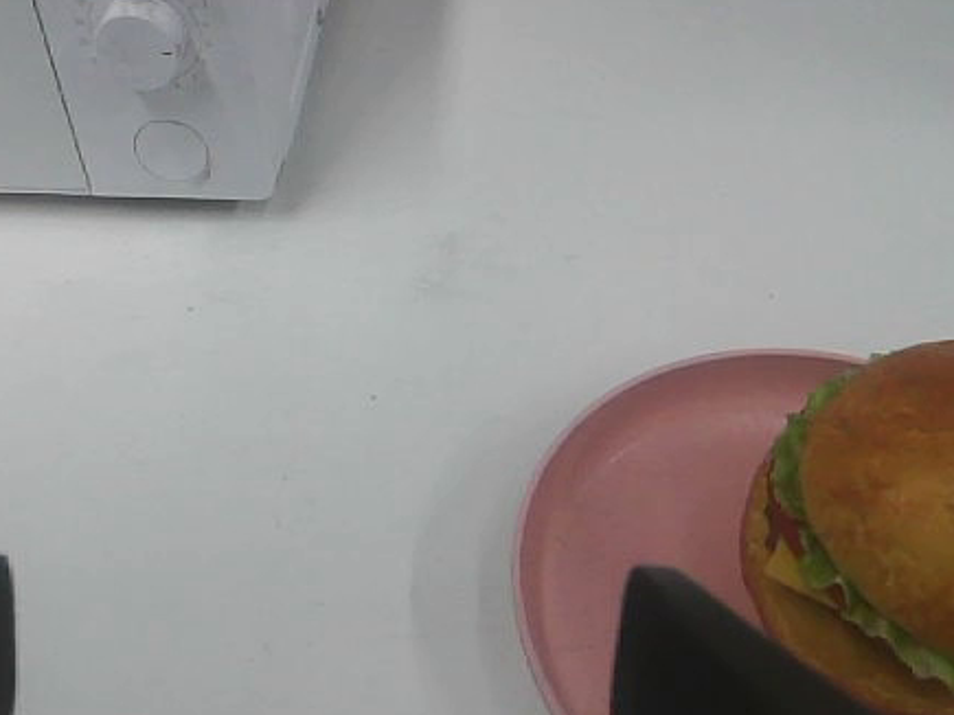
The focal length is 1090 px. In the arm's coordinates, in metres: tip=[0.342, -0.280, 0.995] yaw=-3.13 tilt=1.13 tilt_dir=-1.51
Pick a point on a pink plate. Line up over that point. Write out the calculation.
Pink plate: pixel (643, 485)
Going straight down, the gripper lands: below the image
Error right in the image ≈ 0.103 m
Error up in the image ≈ 0.191 m
Image right, in the arm's axes = (cos(yaw), sin(yaw)) = (cos(-3.13), sin(-3.13)) = (-1.000, -0.012)
Image up, in the arm's axes = (-sin(yaw), cos(yaw)) = (0.012, -1.000)
Move = error right * image right + error up * image up = 0.103 * (-1.000, -0.012) + 0.191 * (0.012, -1.000) = (-0.101, -0.192) m
Goal = tip + move = (0.342, -0.280) + (-0.101, -0.192) = (0.241, -0.472) m
Distance to move = sqrt((-0.101)^2 + (-0.192)^2) = 0.217 m
Lined up before moving (within 0.02 m)? 0.217 >= 0.02, so no
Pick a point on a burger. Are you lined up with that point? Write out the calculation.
Burger: pixel (887, 496)
Going straight down, the gripper lands: below the image
Error right in the image ≈ 0.145 m
Error up in the image ≈ 0.121 m
Image right, in the arm's axes = (cos(yaw), sin(yaw)) = (cos(-3.13), sin(-3.13)) = (-1.000, -0.012)
Image up, in the arm's axes = (-sin(yaw), cos(yaw)) = (0.012, -1.000)
Move = error right * image right + error up * image up = 0.145 * (-1.000, -0.012) + 0.121 * (0.012, -1.000) = (-0.144, -0.123) m
Goal = tip + move = (0.342, -0.280) + (-0.144, -0.123) = (0.198, -0.403) m
Distance to move = sqrt((-0.144)^2 + (-0.123)^2) = 0.189 m
Lined up (within 0.02 m)? 0.189 >= 0.02, so no
